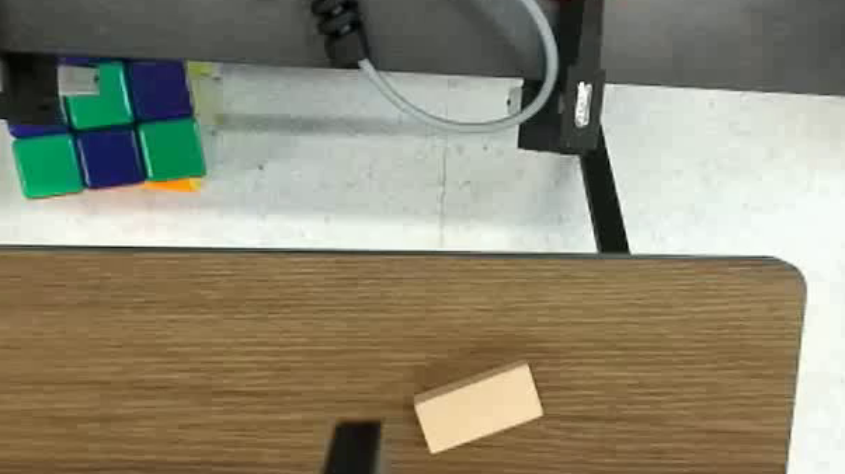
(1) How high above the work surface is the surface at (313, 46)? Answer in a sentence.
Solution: The surface at (313, 46) is 0.0 cm above the work surface.
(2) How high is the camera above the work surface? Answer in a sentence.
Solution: The camera is 49.7 cm above the work surface.
